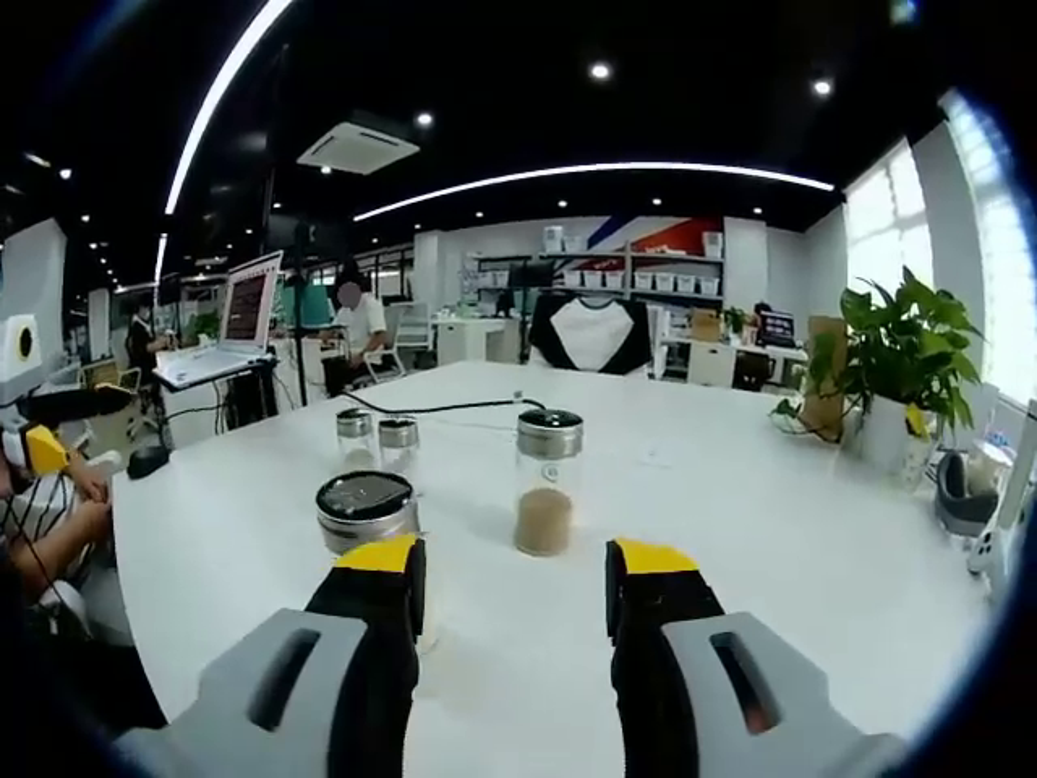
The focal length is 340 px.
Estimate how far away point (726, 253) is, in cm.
391.6
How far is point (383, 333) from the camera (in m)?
2.372
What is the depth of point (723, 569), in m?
0.232
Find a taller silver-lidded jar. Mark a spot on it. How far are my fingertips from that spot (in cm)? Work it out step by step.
Where the fingertips would meet: pixel (544, 527), depth: about 12.8 cm
Taller silver-lidded jar: pixel (548, 449), depth: about 25.3 cm
Ahead = object depth - fingertip depth = 25.3 - 12.8 = 12.5 cm
Right of the fingertips: about 1.3 cm
Down from the fingertips: about -0.9 cm
Straight-line distance = sqrt(ahead^2 + right^2 + down^2) = sqrt(12.5^2 + 1.3^2 + (-0.9)^2) = 12.6 cm
